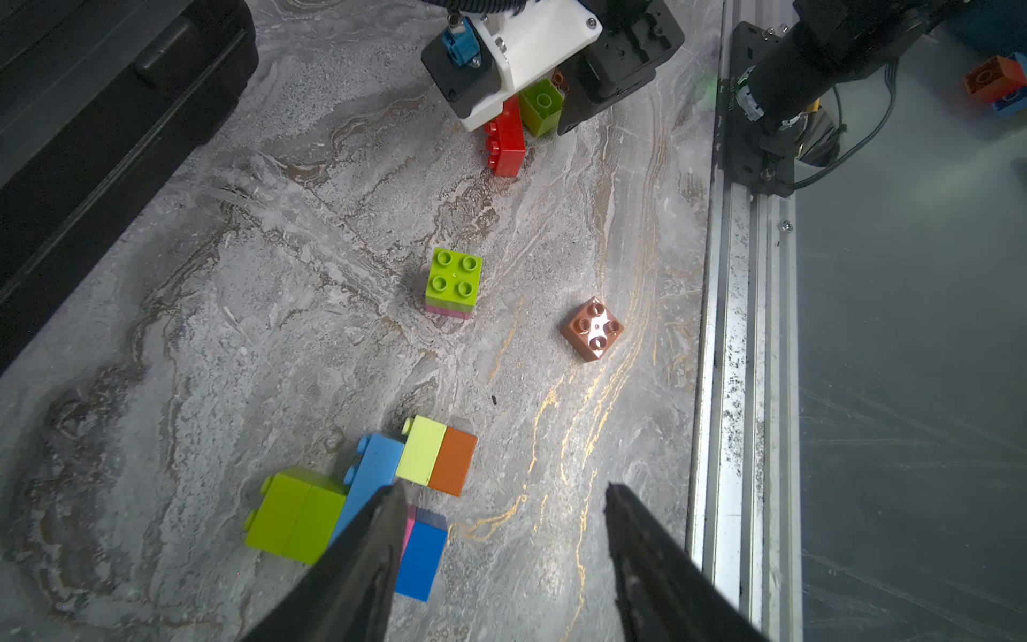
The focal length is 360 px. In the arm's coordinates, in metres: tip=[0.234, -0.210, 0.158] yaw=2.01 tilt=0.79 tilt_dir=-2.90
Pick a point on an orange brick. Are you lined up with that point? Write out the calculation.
Orange brick: at (451, 469)
Going straight down, the gripper lands at: (467, 461)
Gap right in the picture ≈ -0.008 m
Gap up in the picture ≈ -0.004 m
Picture right, in the arm's axes = (cos(yaw), sin(yaw)) = (cos(2.01), sin(2.01)) = (-0.425, 0.905)
Picture up, in the arm's axes = (-sin(yaw), cos(yaw)) = (-0.905, -0.425)
Move = gap right × picture right + gap up × picture up = -0.008 × (-0.425, 0.905) + (-0.004) × (-0.905, -0.425) = (0.007, -0.006) m
New position = tip + move = (0.234, -0.210) + (0.007, -0.006) = (0.241, -0.216) m
Length of the move = √(0.007² + (-0.006)²) = 0.009 m
Lined up (within 0.02 m)? 0.009 < 0.02, so yes
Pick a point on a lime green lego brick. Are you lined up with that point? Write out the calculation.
Lime green lego brick: at (422, 431)
Going straight down, the gripper lands at: (467, 461)
Gap right in the picture ≈ -0.026 m
Gap up in the picture ≈ 0.015 m
Picture right, in the arm's axes = (cos(yaw), sin(yaw)) = (cos(2.01), sin(2.01)) = (-0.425, 0.905)
Picture up, in the arm's axes = (-sin(yaw), cos(yaw)) = (-0.905, -0.425)
Move = gap right × picture right + gap up × picture up = -0.026 × (-0.425, 0.905) + 0.015 × (-0.905, -0.425) = (-0.003, -0.030) m
New position = tip + move = (0.234, -0.210) + (-0.003, -0.030) = (0.231, -0.240) m
Length of the move = √((-0.003)² + (-0.030)²) = 0.030 m
Lined up (within 0.02 m)? 0.030 ≥ 0.02, so no
